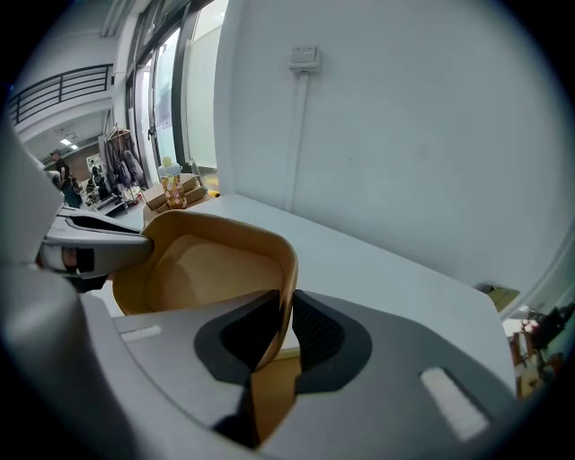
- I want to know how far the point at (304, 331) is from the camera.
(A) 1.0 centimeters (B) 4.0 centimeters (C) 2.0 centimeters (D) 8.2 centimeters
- (D) 8.2 centimeters
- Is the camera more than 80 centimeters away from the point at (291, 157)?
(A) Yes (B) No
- (B) No
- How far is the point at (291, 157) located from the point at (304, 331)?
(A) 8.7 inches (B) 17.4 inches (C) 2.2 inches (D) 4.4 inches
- (B) 17.4 inches
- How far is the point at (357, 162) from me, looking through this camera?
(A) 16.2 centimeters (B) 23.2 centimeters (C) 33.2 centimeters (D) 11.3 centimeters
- (C) 33.2 centimeters
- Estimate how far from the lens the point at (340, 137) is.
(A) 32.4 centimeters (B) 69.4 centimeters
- (A) 32.4 centimeters
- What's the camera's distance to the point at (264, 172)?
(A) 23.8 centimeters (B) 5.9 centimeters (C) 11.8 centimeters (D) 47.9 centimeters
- (D) 47.9 centimeters
